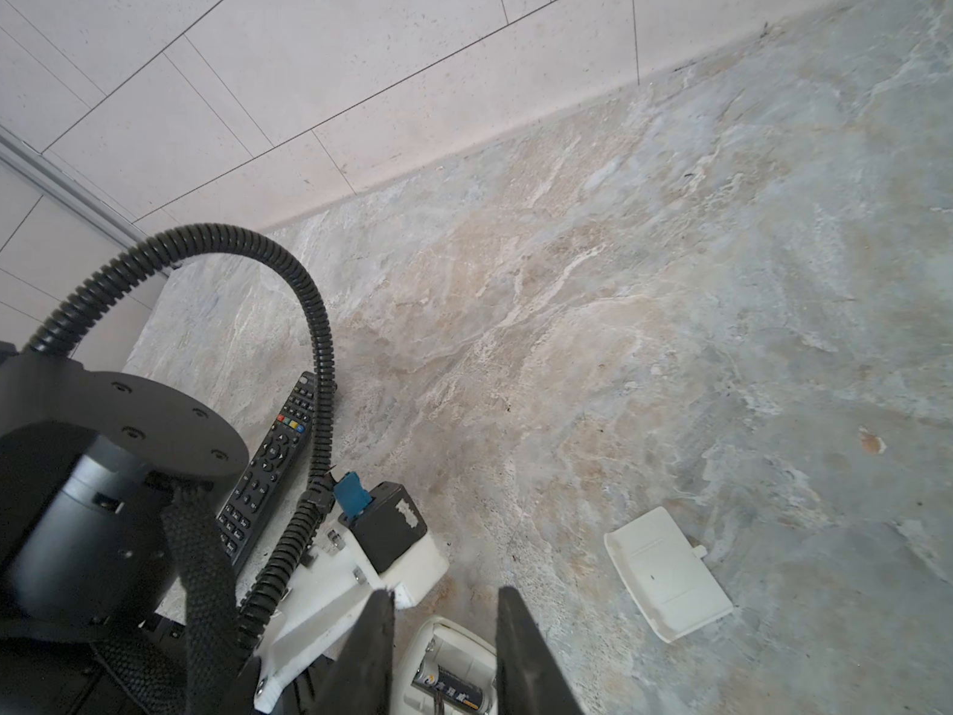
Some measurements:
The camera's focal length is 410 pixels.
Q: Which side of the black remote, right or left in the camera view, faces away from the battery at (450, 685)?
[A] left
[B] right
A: [A] left
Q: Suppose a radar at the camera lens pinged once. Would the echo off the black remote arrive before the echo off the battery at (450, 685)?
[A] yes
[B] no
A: [B] no
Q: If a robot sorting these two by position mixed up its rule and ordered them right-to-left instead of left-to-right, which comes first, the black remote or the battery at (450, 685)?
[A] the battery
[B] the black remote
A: [A] the battery
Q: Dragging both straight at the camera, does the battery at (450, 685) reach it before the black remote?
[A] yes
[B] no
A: [A] yes
